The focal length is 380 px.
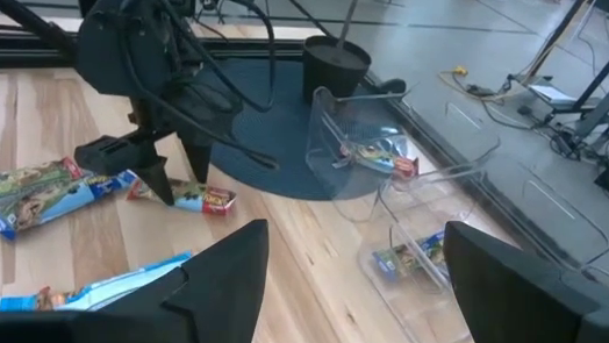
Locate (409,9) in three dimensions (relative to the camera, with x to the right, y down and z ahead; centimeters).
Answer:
(123.6, -189.4, 436.1)

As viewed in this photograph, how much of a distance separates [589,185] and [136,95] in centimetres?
292.0

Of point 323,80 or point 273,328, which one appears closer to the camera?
point 273,328

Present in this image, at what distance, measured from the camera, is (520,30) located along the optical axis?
435.8 cm

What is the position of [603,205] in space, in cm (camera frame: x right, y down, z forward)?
(189.1, 21.4, 228.1)

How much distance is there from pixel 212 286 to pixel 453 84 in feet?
11.08

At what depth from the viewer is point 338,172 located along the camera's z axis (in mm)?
563

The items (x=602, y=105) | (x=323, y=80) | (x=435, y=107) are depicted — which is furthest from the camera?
(x=602, y=105)

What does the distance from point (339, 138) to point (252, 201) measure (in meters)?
0.14

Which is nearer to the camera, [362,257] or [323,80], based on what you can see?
[362,257]

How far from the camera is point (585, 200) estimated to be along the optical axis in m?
2.28

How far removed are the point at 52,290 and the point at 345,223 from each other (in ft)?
1.05

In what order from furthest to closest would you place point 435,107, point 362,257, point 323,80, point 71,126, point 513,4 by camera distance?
1. point 513,4
2. point 435,107
3. point 323,80
4. point 71,126
5. point 362,257

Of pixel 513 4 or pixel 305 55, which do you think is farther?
pixel 513 4

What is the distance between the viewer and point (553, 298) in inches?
2.44

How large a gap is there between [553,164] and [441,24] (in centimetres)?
229.8

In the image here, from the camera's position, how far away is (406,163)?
59.1cm

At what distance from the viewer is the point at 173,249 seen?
0.41 metres

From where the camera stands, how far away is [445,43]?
3764 mm

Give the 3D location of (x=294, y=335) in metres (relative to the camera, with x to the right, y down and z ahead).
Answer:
(-0.009, 0.160, 0.370)

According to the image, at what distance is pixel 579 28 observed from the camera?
3.34 metres

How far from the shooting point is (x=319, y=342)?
0.37 meters

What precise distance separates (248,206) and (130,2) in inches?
10.37
